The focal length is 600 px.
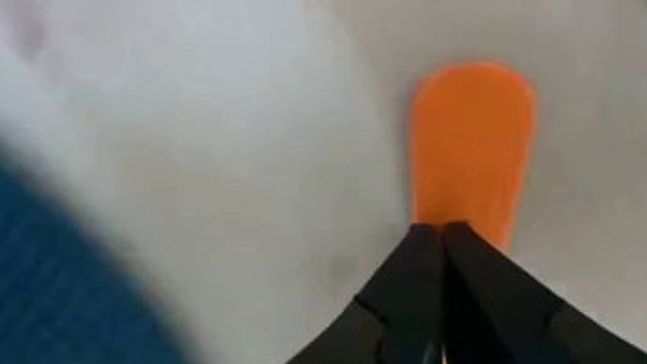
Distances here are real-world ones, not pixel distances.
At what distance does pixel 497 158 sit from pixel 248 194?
4.5cm

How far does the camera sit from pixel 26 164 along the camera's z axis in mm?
109

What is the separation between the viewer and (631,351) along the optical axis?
6.0cm

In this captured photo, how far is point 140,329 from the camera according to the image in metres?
0.117

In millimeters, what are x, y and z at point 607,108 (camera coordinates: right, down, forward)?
(51, -13, 105)

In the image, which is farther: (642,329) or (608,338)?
(642,329)

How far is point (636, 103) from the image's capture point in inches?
4.10

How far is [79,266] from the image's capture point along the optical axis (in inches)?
4.49

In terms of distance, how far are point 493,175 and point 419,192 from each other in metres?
0.014

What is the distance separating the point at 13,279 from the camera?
4.53 inches

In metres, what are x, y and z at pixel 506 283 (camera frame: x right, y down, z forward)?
(0.024, 0.013, 0.077)

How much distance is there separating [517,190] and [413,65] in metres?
0.030

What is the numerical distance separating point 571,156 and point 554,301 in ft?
0.144

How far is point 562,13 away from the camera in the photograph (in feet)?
0.328

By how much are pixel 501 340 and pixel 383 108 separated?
0.052m

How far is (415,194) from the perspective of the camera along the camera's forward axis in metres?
0.109

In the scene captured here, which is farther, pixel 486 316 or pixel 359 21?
pixel 359 21

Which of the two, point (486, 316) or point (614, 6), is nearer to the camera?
point (486, 316)

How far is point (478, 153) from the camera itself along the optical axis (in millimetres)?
106

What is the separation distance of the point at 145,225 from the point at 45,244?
0.062 feet

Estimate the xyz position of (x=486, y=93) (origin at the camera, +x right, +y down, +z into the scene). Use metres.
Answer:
(0.029, -0.016, 0.103)
